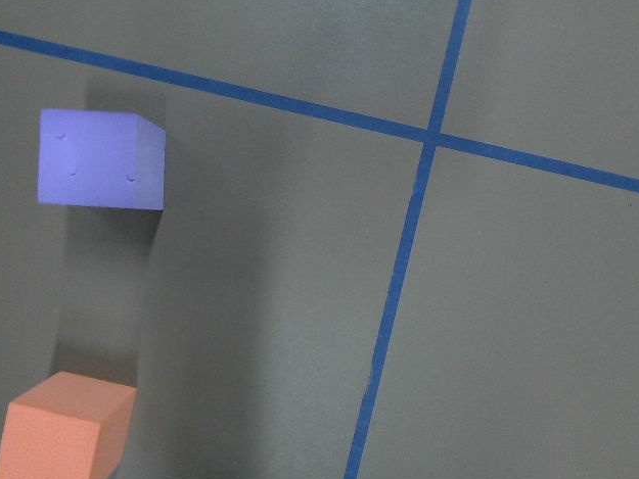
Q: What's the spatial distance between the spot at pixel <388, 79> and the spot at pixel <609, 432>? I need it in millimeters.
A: 330 mm
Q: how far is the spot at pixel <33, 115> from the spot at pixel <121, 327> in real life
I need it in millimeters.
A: 174 mm
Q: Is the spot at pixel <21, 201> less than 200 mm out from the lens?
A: No
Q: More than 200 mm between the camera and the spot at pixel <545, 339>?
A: Yes
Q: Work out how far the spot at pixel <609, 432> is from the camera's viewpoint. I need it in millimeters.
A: 375 mm
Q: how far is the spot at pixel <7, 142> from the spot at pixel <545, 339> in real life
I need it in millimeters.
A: 442 mm
